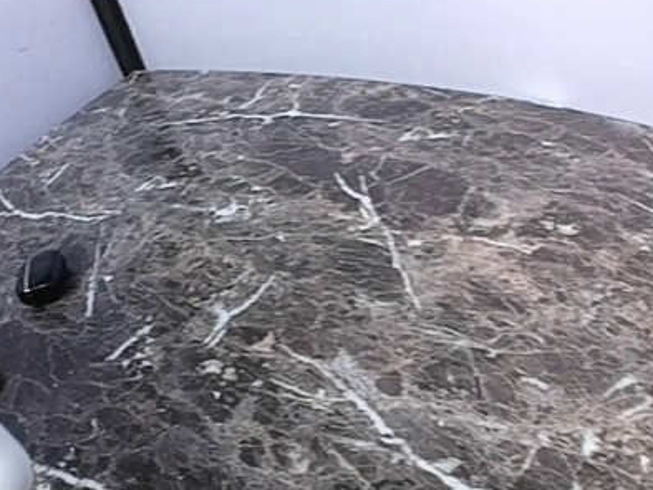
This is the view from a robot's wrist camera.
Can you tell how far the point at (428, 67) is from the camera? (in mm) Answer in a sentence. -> The point at (428, 67) is at a depth of 587 millimetres.
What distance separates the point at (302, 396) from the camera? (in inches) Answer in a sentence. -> The estimated depth of the point at (302, 396) from the camera is 12.2 inches.
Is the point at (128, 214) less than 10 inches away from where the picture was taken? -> nope
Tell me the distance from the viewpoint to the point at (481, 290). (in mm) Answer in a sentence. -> Relative to the camera, the point at (481, 290) sits at a depth of 347 millimetres.
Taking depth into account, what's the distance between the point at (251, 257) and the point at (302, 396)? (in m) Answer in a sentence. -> The real-world distance between the point at (251, 257) and the point at (302, 396) is approximately 0.132 metres.
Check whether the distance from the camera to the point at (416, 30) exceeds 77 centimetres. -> nope
